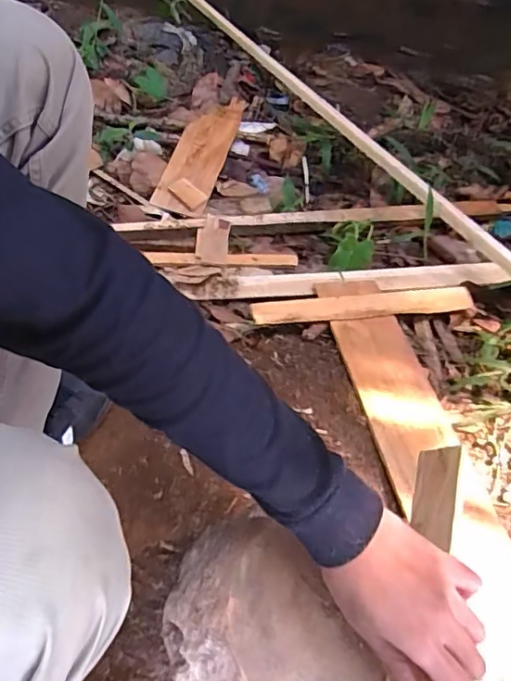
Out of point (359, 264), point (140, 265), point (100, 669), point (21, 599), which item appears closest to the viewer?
point (21, 599)

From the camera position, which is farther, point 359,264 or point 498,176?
point 498,176

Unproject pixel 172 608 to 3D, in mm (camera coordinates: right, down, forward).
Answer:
(-78, 235, 517)

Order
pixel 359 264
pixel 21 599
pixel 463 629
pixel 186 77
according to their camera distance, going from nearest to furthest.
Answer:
pixel 21 599 → pixel 463 629 → pixel 359 264 → pixel 186 77

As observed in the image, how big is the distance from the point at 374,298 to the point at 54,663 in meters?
0.73

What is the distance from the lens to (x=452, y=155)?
1.24m

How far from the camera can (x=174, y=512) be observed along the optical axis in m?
0.64

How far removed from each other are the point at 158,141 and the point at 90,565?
998mm

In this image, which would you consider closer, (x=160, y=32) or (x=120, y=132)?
(x=120, y=132)

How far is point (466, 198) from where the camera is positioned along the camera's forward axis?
118.9 cm

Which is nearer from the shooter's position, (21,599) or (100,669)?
(21,599)

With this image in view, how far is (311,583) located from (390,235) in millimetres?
730

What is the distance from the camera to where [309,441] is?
0.40 m

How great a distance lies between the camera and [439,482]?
51.0 cm

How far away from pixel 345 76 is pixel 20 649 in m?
1.46

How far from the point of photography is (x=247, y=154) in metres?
1.14

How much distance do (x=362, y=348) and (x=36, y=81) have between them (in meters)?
0.60

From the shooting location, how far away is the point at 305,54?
1433mm

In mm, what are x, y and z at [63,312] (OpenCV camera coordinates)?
(-106, -16, 294)

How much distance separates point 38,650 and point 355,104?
1.29 m

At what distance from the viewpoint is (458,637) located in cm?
42.0

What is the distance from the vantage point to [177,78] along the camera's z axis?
114.9 centimetres

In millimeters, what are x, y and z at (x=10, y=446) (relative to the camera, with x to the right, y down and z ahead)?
(-115, 48, 252)
